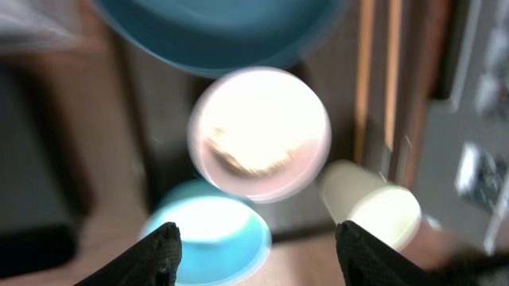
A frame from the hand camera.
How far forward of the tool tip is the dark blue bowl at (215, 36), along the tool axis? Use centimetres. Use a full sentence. Along the tool axis, the dark blue bowl at (215, 36) sits beyond the tool tip by 18 centimetres.
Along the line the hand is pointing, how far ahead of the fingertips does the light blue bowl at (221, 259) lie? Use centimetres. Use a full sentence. Depth-wise, along the approach, the light blue bowl at (221, 259) lies in front of the fingers by 13 centimetres.
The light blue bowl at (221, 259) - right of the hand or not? Nope
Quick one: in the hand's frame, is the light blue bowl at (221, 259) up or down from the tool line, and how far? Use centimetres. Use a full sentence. The up/down offset of the light blue bowl at (221, 259) from the tool axis, in gripper coordinates, is 17 centimetres down.
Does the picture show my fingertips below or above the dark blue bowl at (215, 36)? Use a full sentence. In the picture, the fingertips are below the dark blue bowl at (215, 36).
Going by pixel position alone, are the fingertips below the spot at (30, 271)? Nope.
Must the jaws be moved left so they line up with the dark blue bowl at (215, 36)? Yep
